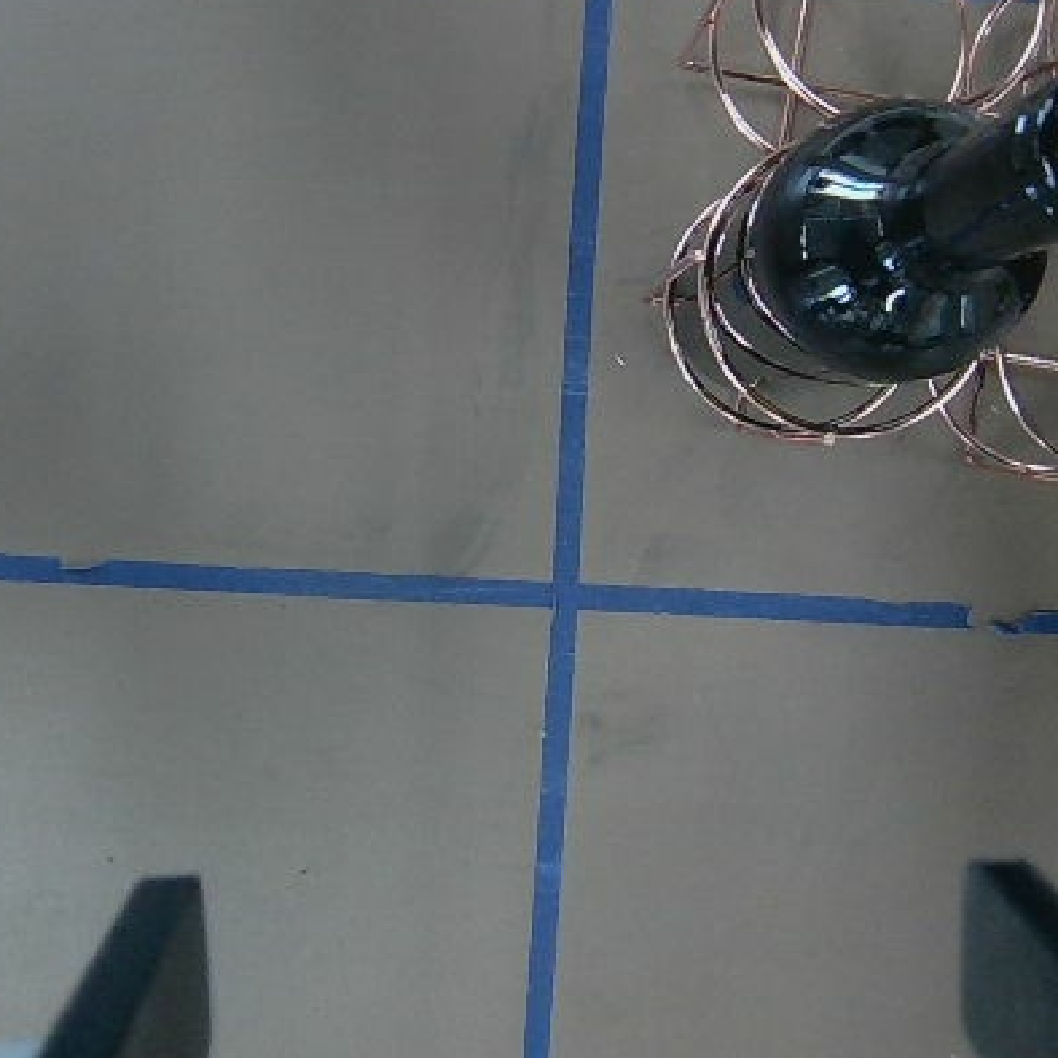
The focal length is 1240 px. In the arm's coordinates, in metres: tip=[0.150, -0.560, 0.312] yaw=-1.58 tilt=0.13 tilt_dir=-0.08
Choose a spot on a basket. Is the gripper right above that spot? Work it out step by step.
Basket: pixel (839, 371)
Spot straight below the gripper: (512, 626)
Gap right in the image ≈ 0.082 m
Gap up in the image ≈ 0.081 m
Image right, in the arm's axes = (cos(yaw), sin(yaw)) = (cos(-1.58), sin(-1.58)) = (-0.009, -1.000)
Image up, in the arm's axes = (-sin(yaw), cos(yaw)) = (1.000, -0.009)
Move = gap right × image right + gap up × image up = 0.082 × (-0.009, -1.000) + 0.081 × (1.000, -0.009) = (0.080, -0.083) m
New position = tip + move = (0.150, -0.560) + (0.080, -0.083) = (0.230, -0.643) m
Length of the move = √(0.080² + (-0.083)²) = 0.115 m
Lined up (within 0.02 m)? 0.115 ≥ 0.02, so no
